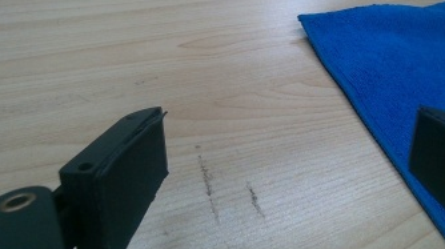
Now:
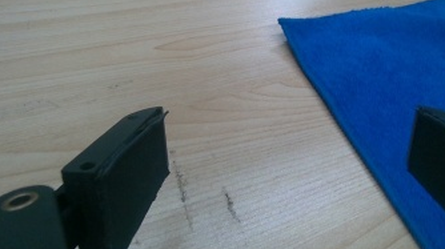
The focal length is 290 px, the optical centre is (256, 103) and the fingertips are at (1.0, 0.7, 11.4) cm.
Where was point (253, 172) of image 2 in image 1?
[277, 168]
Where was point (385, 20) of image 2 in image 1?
[406, 17]
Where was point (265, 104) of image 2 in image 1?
[287, 102]
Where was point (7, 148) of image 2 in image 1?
[41, 139]
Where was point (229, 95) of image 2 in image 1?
[252, 93]
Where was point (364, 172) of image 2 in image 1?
[387, 170]
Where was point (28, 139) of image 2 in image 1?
[61, 131]
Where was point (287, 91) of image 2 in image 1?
[308, 90]
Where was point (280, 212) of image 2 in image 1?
[303, 208]
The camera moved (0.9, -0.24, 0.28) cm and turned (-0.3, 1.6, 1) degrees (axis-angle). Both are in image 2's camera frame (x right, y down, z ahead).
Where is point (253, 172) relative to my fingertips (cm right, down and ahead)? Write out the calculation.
In image 1: (277, 168)
Lens distortion: small
Without the rotation = (277, 168) rotated by (0.3, -1.6, -1) degrees = (270, 166)
Shift in x = 270 − 253 = 17 px
Pixels from centre = 270 − 256 = 14 px
Depth = (focal length × move right − pixels from centre × move ahead) ÷ shift = (290 × 0.9 − 14 × 0.28) ÷ 17 = (261 − 3.92) ÷ 17 = 257.08 ÷ 17 = 15.1 cm
Right of the camera = (x − centre x) × depth ÷ focal length = (253 − 256) × 15.1 ÷ 290 = -0.2 cm
Down from the camera = (y − centre y) × depth ÷ focal length = (172 − 103) × 15.1 ÷ 290 = 3.6 cm
From the fingertips = (right, down, depth) − fingertips = (-0.2, 3.6, 15.1) − (1.0, 0.7, 11.4) = (-1.2, 2.9, 3.7) cm
If I closed now, would that point be between the fingertips? no
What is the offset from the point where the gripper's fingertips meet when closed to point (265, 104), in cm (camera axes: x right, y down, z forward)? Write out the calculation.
In image 1: (287, 102)
Lens distortion: small
Without the rotation = (287, 102) rotated by (0.3, -1.6, -1) degrees = (279, 100)
Shift in x = 279 − 265 = 14 px
Pixels from centre = 279 − 256 = 23 px
Depth = (focal length × move right − pixels from centre × move ahead) ÷ shift = (290 × 0.9 − 23 × 0.28) ÷ 14 = (261 − 6.44) ÷ 14 = 254.56 ÷ 14 = 18.2 cm
Right of the camera = (x − centre x) × depth ÷ focal length = (265 − 256) × 18.2 ÷ 290 = 0.6 cm
Down from the camera = (y − centre y) × depth ÷ focal length = (104 − 103) × 18.2 ÷ 290 = 0.1 cm
From the fingertips = (right, down, depth) − fingertips = (0.6, 0.1, 18.2) − (1.0, 0.7, 11.4) = (-0.4, -0.6, 6.8) cm
If I closed now, would that point be between the fingertips? no
